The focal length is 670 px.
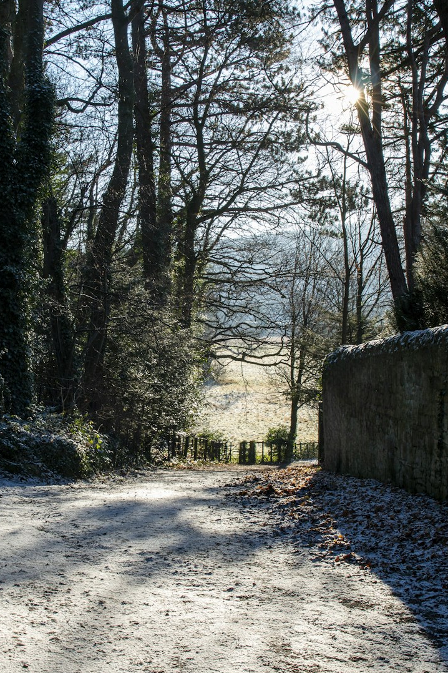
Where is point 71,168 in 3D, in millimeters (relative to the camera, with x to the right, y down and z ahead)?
(-3704, -4079, 16231)

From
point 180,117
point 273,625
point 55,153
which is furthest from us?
point 180,117

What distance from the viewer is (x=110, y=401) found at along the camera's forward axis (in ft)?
49.9

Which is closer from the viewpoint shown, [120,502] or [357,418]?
[120,502]

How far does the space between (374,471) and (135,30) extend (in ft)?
48.2

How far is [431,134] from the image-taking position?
18.7 metres

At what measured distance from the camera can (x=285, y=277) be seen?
2272 centimetres

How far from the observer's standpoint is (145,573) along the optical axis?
16.3 feet

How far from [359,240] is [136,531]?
19.7 metres

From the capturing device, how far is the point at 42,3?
12894 millimetres

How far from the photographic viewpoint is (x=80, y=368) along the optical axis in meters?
14.3

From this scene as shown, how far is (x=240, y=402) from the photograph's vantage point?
4697cm

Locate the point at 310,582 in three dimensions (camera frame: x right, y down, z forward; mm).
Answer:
(617, 1763, 4842)

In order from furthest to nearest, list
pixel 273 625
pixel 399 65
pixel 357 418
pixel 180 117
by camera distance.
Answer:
1. pixel 180 117
2. pixel 399 65
3. pixel 357 418
4. pixel 273 625

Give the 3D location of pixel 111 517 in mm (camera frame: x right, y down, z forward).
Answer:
(-1173, 1886, 6950)

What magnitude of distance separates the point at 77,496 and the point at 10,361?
10.3 ft

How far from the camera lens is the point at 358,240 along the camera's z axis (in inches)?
964

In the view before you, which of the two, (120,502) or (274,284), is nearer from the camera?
(120,502)

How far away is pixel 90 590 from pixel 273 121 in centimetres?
1778

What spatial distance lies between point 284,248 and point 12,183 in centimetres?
1488

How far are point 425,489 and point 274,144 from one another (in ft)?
49.5

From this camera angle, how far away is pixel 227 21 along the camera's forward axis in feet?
58.5

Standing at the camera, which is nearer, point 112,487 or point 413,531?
point 413,531
